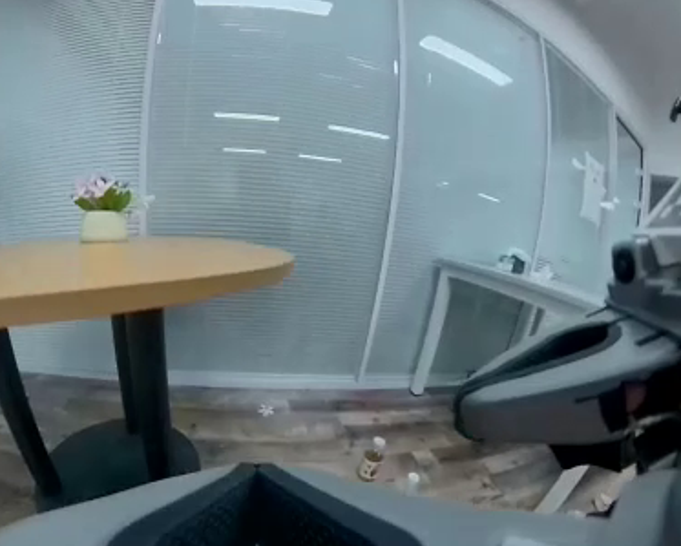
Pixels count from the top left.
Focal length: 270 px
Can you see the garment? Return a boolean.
false
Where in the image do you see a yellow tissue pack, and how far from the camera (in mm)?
not in this picture
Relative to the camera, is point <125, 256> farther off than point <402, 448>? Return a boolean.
false
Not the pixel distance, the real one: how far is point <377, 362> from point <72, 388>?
about 1616 millimetres
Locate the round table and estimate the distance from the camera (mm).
<62, 282>, 157 millimetres
